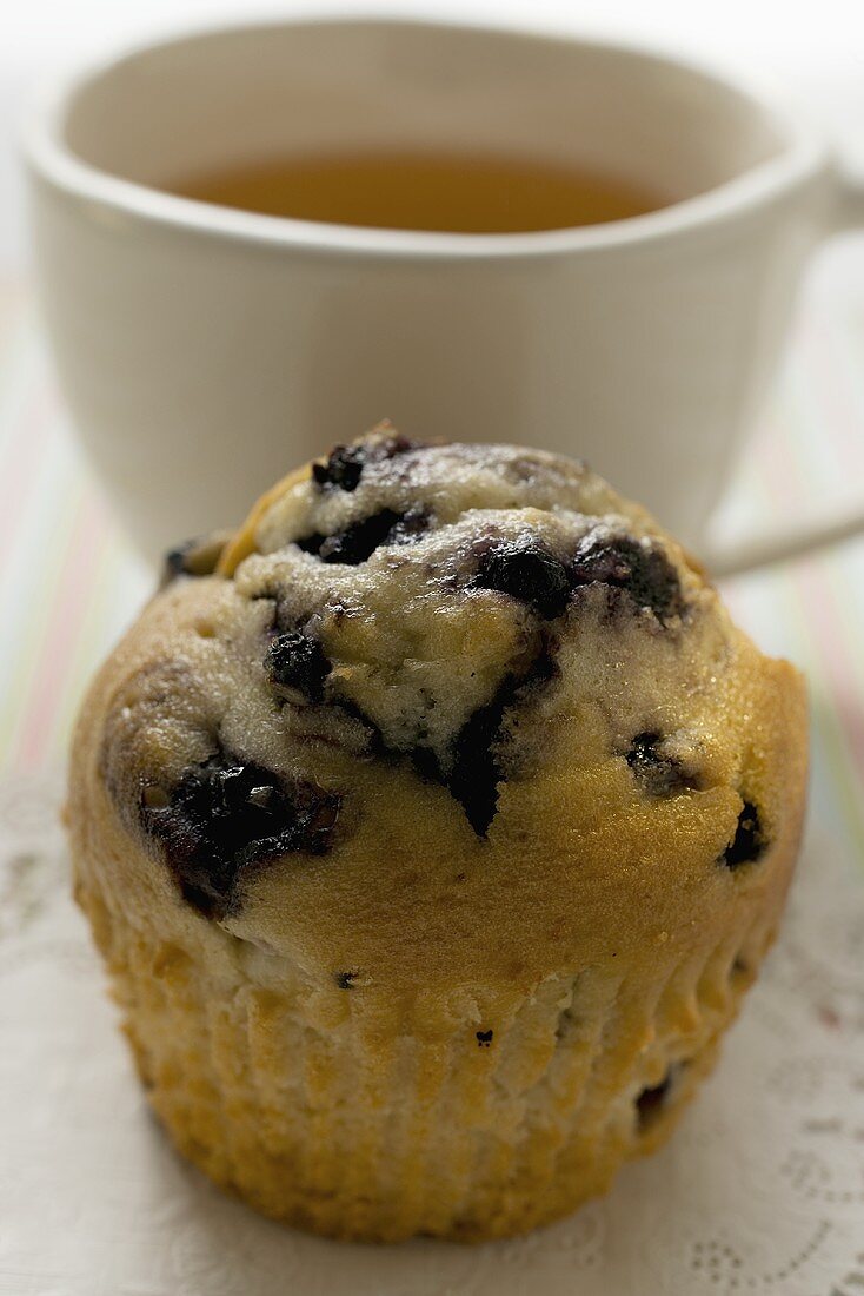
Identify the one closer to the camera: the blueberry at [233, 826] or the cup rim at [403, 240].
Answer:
the blueberry
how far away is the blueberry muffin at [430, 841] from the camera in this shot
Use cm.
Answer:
20.6 cm
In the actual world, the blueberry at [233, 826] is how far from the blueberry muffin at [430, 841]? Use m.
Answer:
0.018 m
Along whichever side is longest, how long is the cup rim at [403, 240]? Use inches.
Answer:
3.7 in
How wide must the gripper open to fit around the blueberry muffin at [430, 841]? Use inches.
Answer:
2.6 in
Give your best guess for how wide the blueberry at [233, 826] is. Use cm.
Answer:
1.6 cm
